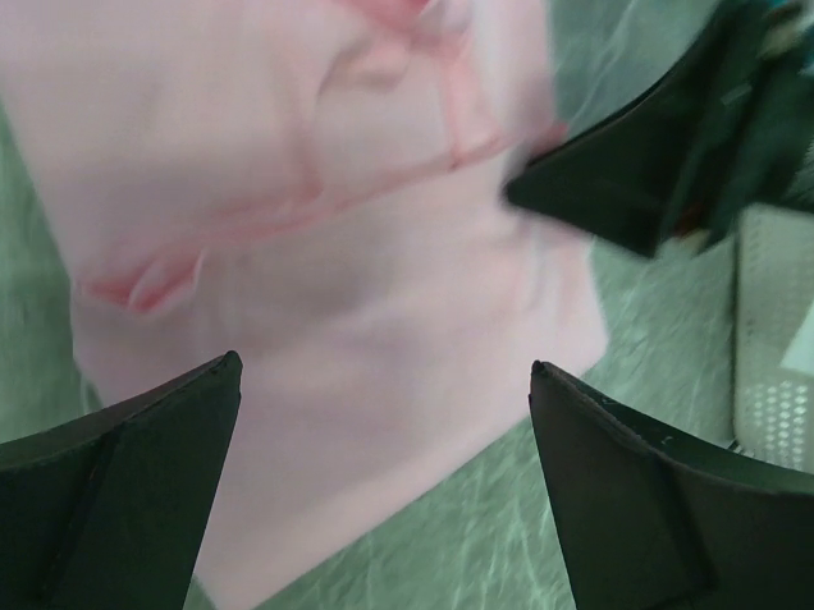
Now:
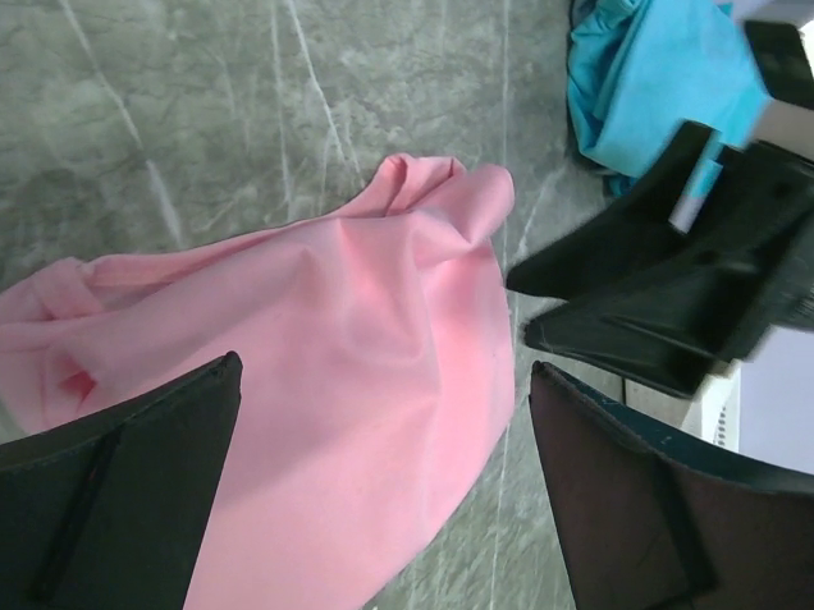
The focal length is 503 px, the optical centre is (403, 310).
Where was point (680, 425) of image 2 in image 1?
[811, 302]
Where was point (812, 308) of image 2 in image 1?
moved
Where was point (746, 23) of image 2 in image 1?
moved
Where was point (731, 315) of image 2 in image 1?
moved
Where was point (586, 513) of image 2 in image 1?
on the gripper
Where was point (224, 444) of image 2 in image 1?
on the gripper
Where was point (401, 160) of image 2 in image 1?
out of view
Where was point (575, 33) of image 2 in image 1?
out of view
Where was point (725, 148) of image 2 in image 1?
moved
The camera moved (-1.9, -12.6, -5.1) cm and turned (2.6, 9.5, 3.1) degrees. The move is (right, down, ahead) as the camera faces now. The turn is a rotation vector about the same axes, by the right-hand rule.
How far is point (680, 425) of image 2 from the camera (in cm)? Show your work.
Match in image 1: (811, 302)
Lens distortion: small
With the camera's turn undone = (811, 302) rotated by (-2.6, -9.5, -3.1) degrees = (688, 307)
Shift in y = 307 - 425 = -118 px
Pixels from centre = 307 - 310 = -3 px
Depth = (focal length · move down - pixels from centre · move ahead) / shift = (503 · (-12.6) - (-3) · (-5.1)) / (-118) = (-6337.8 - 15.3) / (-118) = -6353.1 / (-118) = 53.8 cm
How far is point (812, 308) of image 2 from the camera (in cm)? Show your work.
Match in image 1: it moved, so can't triangulate
Depth by eye ≈ 21.6 cm
